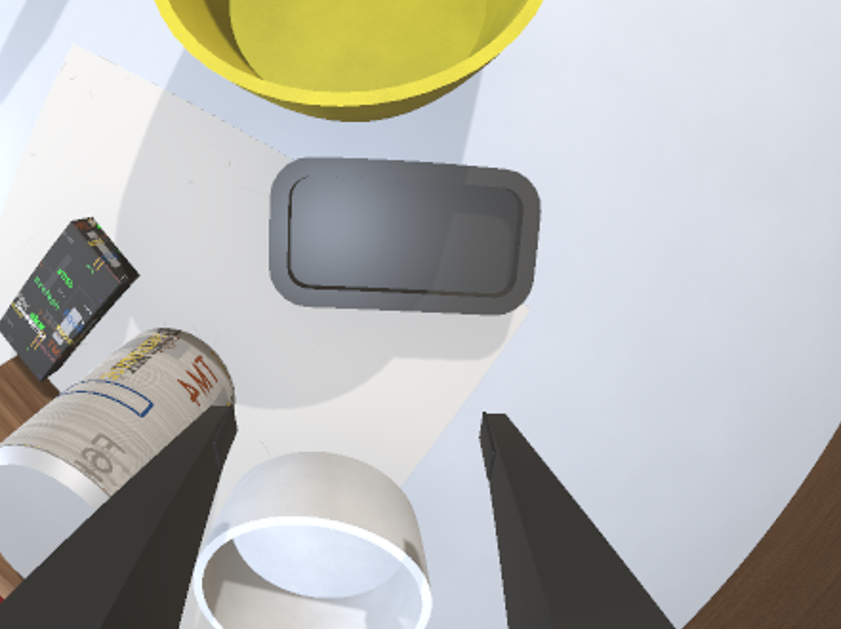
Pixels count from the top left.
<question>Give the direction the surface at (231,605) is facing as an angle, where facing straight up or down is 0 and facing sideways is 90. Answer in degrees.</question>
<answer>89 degrees.</answer>
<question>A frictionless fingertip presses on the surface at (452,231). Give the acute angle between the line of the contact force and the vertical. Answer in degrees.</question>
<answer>0 degrees.</answer>
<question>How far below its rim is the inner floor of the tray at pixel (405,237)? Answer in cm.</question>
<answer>0.8cm.</answer>
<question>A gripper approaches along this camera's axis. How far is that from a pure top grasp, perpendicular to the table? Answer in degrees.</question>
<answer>16 degrees.</answer>
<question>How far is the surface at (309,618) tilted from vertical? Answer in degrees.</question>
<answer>3 degrees.</answer>
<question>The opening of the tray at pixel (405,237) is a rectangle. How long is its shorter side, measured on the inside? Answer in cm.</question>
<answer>4.7cm.</answer>
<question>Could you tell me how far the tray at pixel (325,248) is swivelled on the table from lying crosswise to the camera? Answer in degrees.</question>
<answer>4 degrees.</answer>
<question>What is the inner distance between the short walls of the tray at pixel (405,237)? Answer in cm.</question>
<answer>9.7cm.</answer>
